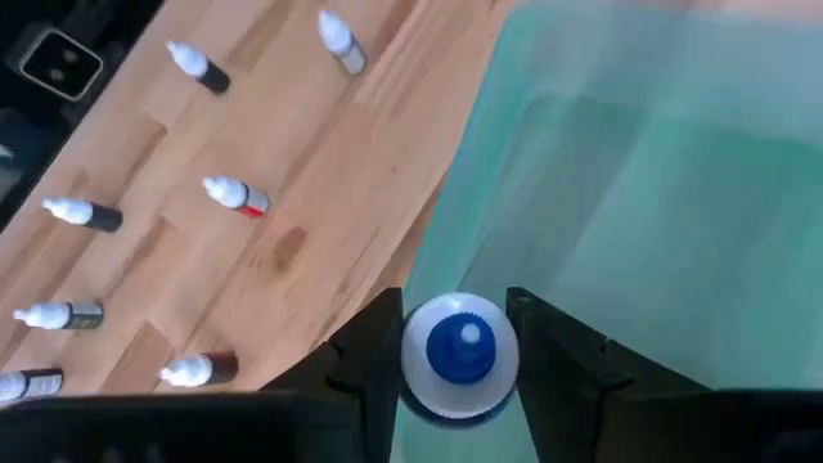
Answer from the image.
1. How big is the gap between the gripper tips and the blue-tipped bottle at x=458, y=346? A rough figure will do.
1 inch
